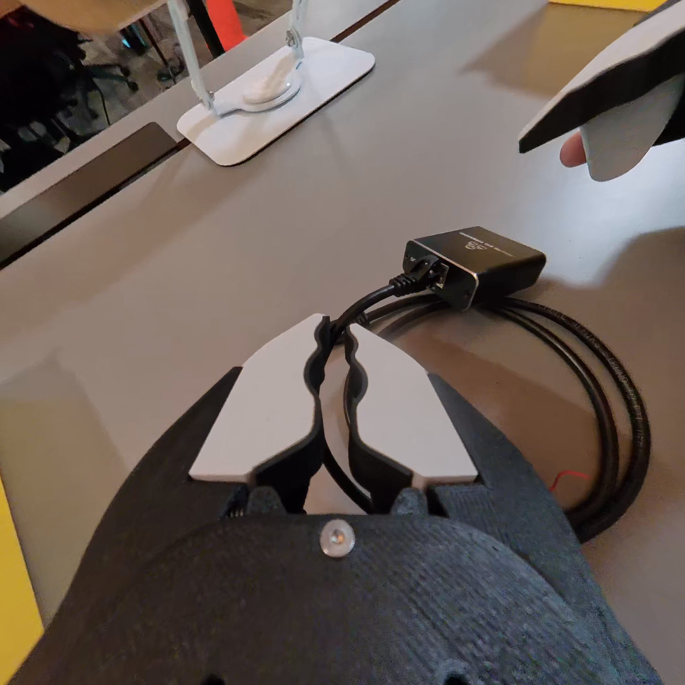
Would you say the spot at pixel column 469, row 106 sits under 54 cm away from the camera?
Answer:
yes
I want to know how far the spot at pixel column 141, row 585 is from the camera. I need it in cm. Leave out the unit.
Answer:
4.5
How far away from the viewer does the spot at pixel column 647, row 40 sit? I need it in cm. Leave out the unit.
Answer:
10.9
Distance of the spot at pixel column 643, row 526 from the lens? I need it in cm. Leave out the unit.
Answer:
12.6
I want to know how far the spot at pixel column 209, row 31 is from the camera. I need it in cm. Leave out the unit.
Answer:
141.2
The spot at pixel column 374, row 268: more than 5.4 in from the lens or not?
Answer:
yes
